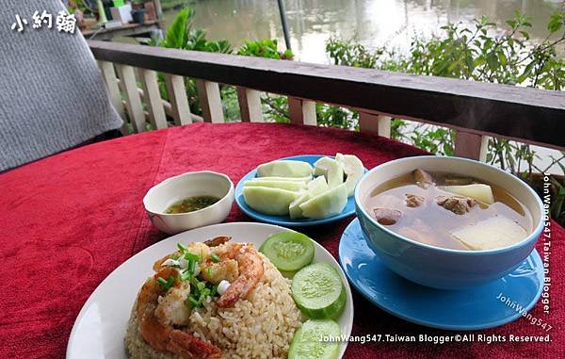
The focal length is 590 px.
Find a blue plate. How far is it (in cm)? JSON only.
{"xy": [439, 301], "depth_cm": 48.7}
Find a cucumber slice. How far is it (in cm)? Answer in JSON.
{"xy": [288, 251], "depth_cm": 55.4}
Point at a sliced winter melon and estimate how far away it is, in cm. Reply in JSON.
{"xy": [491, 234], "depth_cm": 47.1}
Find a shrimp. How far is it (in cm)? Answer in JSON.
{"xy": [245, 275], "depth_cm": 48.7}
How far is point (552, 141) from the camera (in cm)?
62.3
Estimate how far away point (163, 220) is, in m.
0.623
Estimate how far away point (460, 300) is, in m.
0.487
